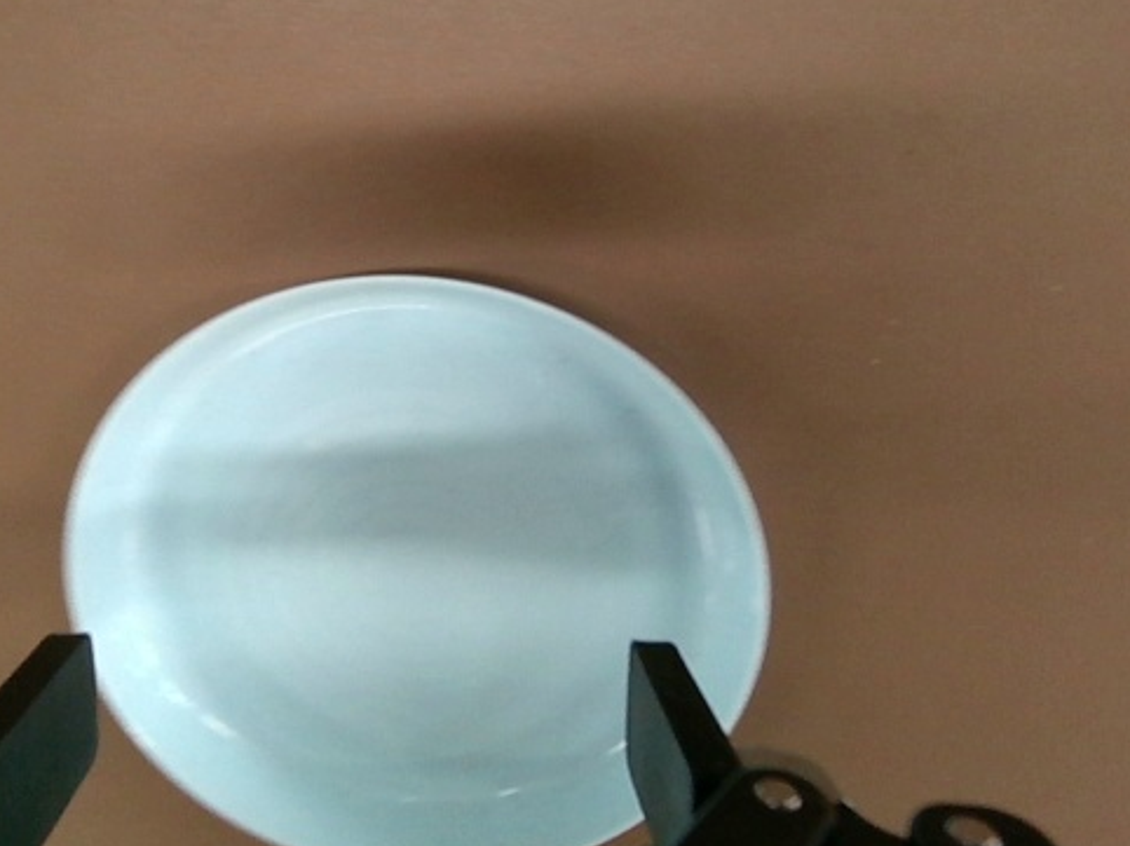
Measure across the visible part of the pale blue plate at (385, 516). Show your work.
True size ≈ 18.9 cm
Opposite edges: (66, 576), (767, 576)
Size in pixels = 767 − 66 = 701 px
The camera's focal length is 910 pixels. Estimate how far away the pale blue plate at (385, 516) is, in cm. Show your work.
Distance = focal length × true size ÷ size in pixels = 910 × 18.9 ÷ 701 = 24.5 cm
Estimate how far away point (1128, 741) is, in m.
0.250
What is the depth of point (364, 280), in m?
0.225
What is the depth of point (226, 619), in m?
0.265
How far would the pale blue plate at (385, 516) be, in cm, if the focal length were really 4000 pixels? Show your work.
Distance = focal length × true size ÷ size in pixels = 4000 × 18.9 ÷ 701 = 107.8 cm
